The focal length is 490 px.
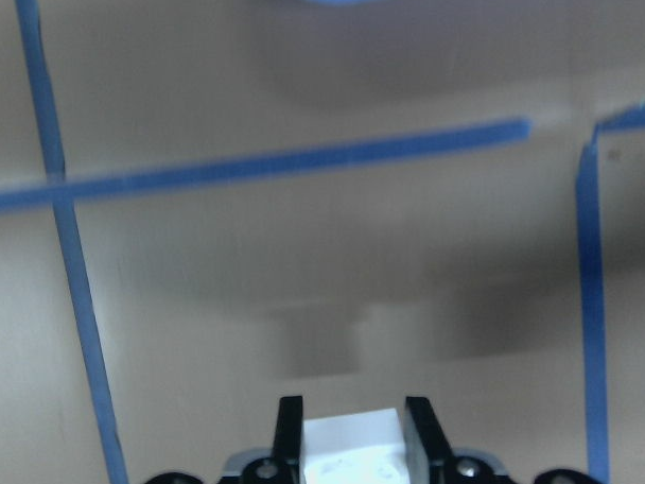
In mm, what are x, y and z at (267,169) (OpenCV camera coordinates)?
(-25, -34, 227)

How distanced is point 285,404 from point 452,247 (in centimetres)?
11.5

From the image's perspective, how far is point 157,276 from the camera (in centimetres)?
23.7

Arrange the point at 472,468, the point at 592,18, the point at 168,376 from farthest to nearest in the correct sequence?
the point at 168,376
the point at 592,18
the point at 472,468

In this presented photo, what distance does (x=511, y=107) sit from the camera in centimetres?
21.7

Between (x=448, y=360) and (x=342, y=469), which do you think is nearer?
(x=342, y=469)

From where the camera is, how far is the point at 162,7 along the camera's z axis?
0.718 feet

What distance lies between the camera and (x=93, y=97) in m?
0.226

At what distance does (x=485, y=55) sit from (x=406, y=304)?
4.56 inches

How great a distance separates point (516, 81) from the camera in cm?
21.6

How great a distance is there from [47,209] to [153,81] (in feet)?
0.264

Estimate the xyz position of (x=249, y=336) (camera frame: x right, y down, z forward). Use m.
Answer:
(-0.035, 0.046, 0.239)

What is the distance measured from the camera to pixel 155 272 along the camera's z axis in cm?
23.7

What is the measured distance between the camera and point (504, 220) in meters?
0.225

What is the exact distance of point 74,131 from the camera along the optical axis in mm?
229

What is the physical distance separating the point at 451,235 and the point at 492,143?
44mm

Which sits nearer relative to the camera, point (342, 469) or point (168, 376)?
point (342, 469)
